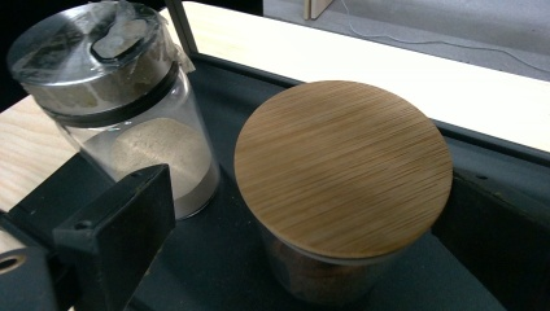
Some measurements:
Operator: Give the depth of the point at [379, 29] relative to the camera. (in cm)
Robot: 151.4
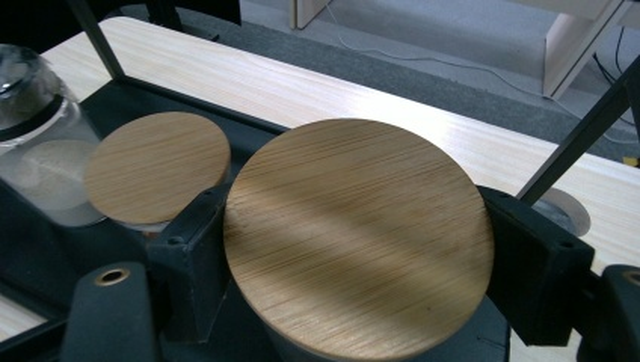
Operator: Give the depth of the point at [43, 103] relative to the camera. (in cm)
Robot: 16.7
